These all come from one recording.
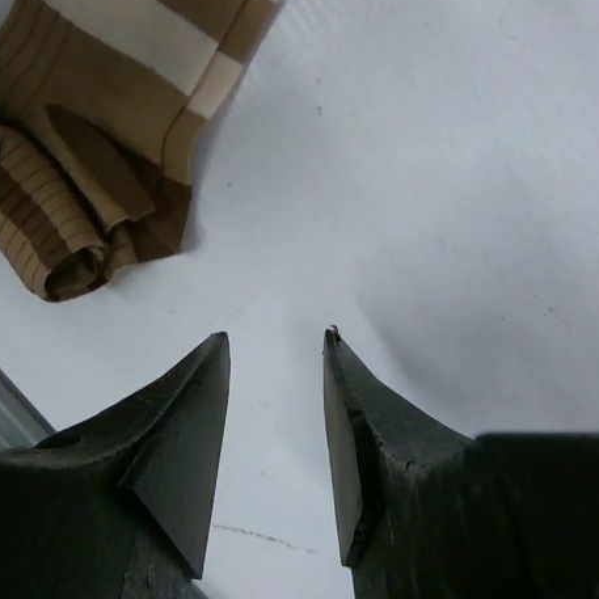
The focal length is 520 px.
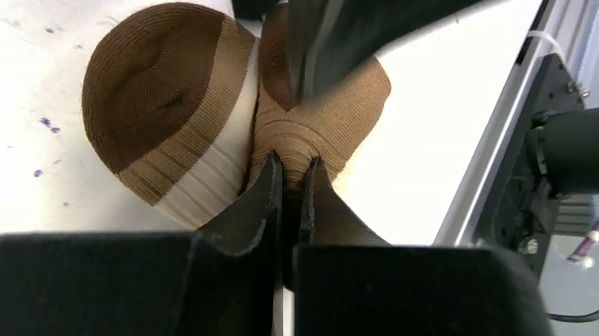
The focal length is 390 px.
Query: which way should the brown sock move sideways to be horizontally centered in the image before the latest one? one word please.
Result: Right
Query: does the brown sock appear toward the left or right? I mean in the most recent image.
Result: Left
